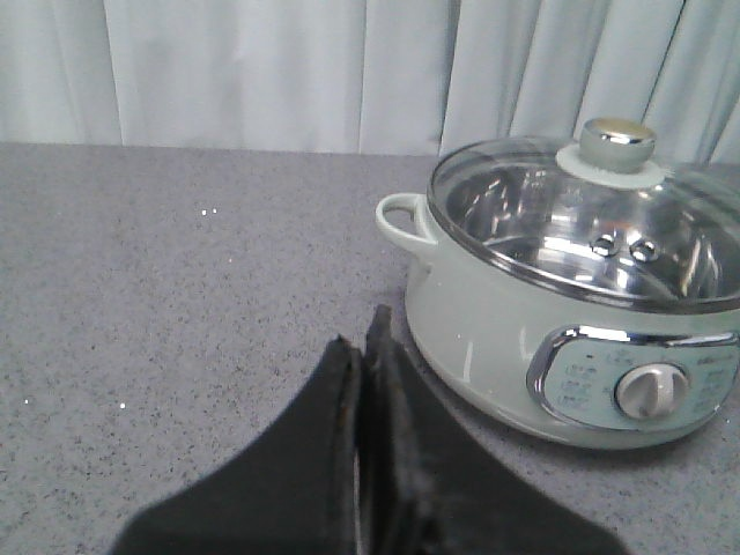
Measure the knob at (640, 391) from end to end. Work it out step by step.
True size ~ 4.0 cm
Edges: (615, 391), (687, 391)
Size in pixels = 687 - 615 = 72 px
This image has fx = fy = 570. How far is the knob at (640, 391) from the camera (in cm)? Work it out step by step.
Distance from the camera = focal length * true size / size in pixels = 570 * 4.0 / 72 = 31.7 cm
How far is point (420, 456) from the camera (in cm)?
7.6
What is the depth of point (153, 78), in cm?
71.0
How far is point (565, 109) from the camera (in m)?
0.80
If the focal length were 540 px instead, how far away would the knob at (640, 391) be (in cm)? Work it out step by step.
Distance from the camera = focal length * true size / size in pixels = 540 * 4.0 / 72 = 30.0 cm
